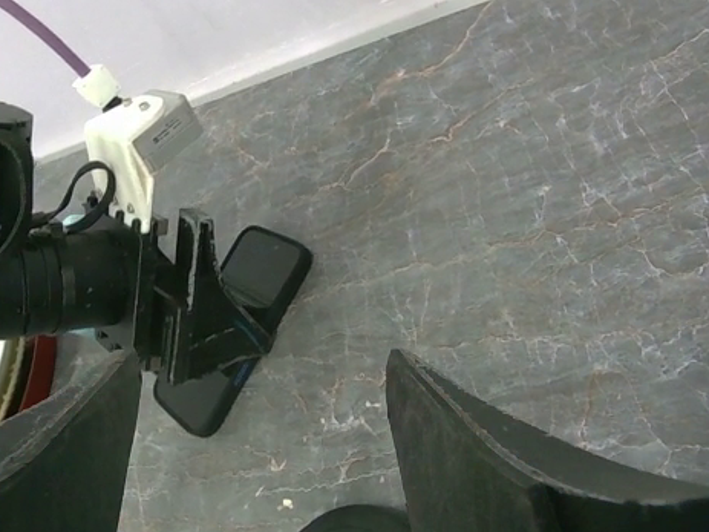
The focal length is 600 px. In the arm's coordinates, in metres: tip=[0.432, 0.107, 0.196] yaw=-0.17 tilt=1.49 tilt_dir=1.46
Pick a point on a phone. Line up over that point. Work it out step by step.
Phone: pixel (265, 267)
Going straight down, the gripper lands at: (516, 507)
Offset right in the picture: about -0.131 m
Offset up in the picture: about 0.186 m
Picture right, in the arm's axes = (cos(yaw), sin(yaw)) = (cos(-0.17), sin(-0.17)) = (0.986, -0.169)
Picture up, in the arm's axes = (-sin(yaw), cos(yaw)) = (0.169, 0.986)
Move = offset right * picture right + offset up * picture up = -0.131 * (0.986, -0.169) + 0.186 * (0.169, 0.986) = (-0.098, 0.206) m
Target = tip + move = (0.432, 0.107) + (-0.098, 0.206) = (0.334, 0.313) m
Length of the move = sqrt((-0.098)^2 + 0.206^2) = 0.228 m
Lined up before moving (within 0.02 m)? 0.228 >= 0.02, so no
